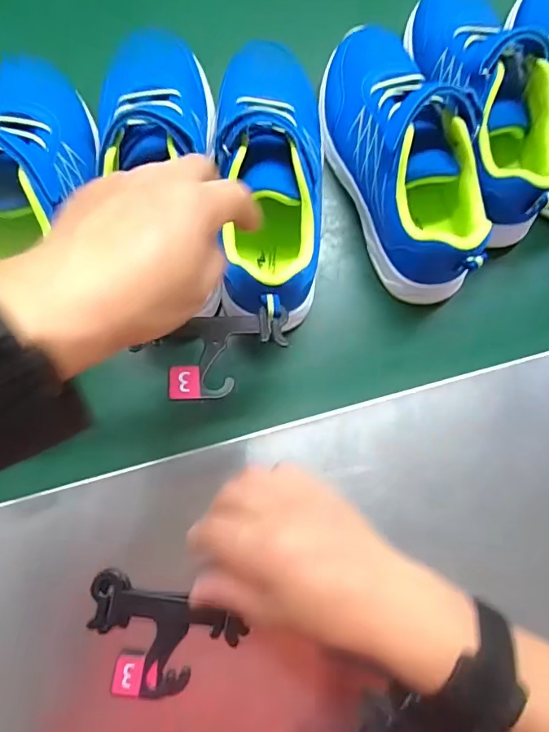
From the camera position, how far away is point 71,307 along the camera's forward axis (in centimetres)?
16.9

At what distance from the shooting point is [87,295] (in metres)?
0.174

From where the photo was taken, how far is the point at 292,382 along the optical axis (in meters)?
0.402

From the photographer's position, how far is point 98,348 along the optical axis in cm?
18.2

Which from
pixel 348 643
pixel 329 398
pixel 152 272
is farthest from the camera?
pixel 329 398

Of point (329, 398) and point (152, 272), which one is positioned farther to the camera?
point (329, 398)

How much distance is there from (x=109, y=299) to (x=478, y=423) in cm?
30.5

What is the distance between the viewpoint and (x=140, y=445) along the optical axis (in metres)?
0.393

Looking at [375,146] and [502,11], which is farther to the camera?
[502,11]

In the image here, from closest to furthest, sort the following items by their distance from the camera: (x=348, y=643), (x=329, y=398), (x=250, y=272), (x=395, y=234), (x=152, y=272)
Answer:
(x=152, y=272) → (x=348, y=643) → (x=250, y=272) → (x=395, y=234) → (x=329, y=398)

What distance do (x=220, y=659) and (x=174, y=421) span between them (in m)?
0.182

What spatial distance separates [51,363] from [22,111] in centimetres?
29.1

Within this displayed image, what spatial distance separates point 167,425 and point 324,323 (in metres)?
0.160

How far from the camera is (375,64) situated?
1.278 ft

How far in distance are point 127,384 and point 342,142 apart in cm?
27.1

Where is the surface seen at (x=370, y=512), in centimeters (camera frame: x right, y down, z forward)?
(7.0, 10.7, 34.5)

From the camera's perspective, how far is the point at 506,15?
18.51 inches

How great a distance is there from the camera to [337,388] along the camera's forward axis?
40.7cm

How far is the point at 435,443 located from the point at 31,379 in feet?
0.958

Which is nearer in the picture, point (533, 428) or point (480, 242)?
point (480, 242)

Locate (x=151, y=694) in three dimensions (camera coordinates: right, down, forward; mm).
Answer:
(-79, 212, 306)

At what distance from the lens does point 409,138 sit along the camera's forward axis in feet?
1.116

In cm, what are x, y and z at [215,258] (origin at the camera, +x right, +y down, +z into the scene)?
(-2.8, -5.1, 22.5)
